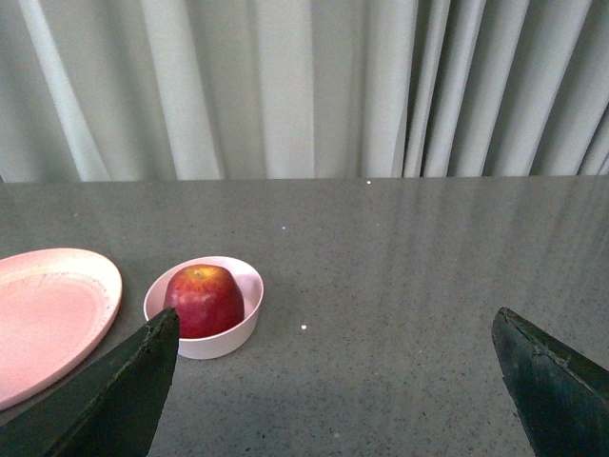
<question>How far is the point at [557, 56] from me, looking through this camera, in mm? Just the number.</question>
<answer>584</answer>
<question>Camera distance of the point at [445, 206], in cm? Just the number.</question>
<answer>64.2</answer>
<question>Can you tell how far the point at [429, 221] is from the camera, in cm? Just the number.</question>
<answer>59.8</answer>
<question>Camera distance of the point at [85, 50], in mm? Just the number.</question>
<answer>604</answer>
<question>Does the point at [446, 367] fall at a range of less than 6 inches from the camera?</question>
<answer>No.</answer>
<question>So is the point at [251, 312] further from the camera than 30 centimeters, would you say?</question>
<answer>Yes.</answer>
